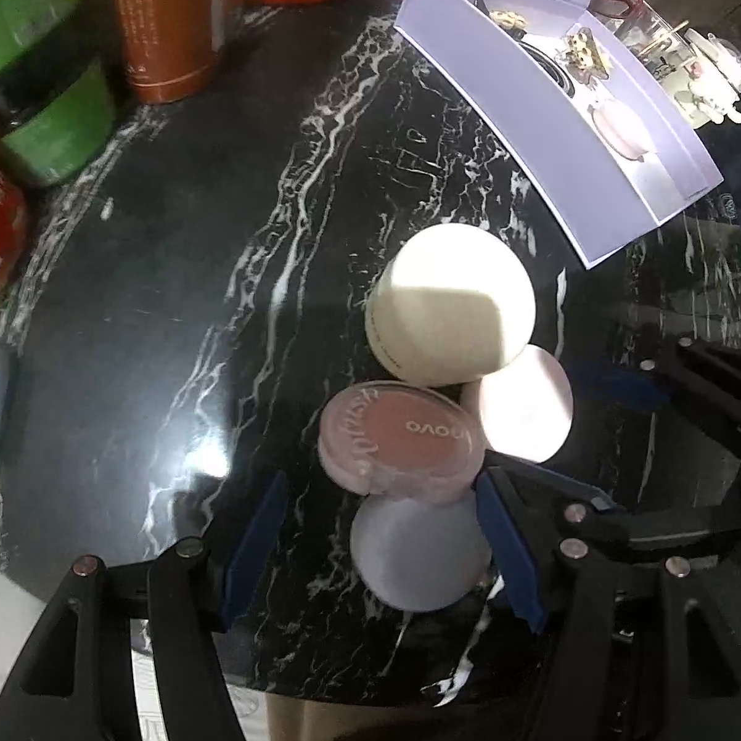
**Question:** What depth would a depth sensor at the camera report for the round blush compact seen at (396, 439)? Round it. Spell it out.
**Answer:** Twelve centimetres

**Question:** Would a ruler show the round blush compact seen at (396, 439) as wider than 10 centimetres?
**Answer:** No

